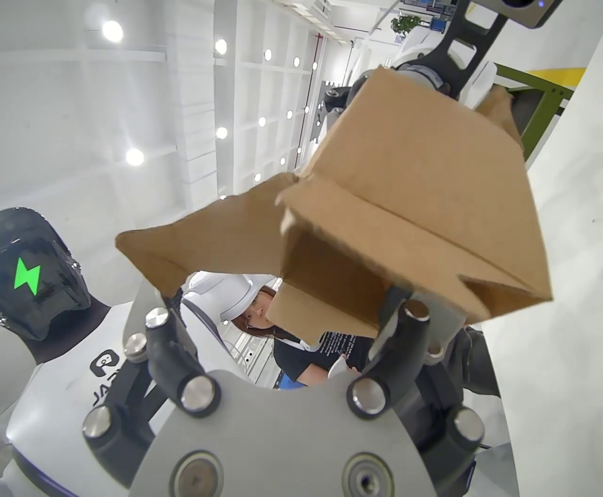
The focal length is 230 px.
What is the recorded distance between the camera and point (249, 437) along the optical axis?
0.163ft

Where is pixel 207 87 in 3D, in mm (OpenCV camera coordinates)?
(-1580, -2575, 3714)

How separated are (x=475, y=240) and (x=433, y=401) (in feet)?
0.20

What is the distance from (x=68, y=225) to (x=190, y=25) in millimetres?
3383

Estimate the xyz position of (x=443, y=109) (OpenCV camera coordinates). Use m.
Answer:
(0.056, -0.050, 0.083)

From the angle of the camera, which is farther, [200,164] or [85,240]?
[200,164]

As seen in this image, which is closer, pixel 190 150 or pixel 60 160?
pixel 60 160

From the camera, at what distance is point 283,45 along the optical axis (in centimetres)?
434.4

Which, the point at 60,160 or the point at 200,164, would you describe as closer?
the point at 60,160

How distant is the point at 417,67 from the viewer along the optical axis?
16.6 centimetres

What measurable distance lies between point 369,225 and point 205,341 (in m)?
0.38

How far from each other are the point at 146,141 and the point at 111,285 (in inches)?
96.83

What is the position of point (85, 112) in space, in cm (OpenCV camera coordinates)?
(-275.2, -160.6, 264.2)

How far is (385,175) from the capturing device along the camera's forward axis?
6.2 centimetres

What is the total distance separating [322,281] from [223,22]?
16.355 ft

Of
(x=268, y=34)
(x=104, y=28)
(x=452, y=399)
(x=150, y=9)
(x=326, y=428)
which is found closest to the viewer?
(x=326, y=428)

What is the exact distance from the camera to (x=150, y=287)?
0.09m

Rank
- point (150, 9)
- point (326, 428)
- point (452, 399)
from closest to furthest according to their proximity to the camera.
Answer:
point (326, 428) → point (452, 399) → point (150, 9)

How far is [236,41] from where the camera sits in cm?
356.0

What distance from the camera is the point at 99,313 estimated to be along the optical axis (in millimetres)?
379

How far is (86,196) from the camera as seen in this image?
2.94m

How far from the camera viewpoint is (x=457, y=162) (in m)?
0.07

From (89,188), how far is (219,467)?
13.690ft
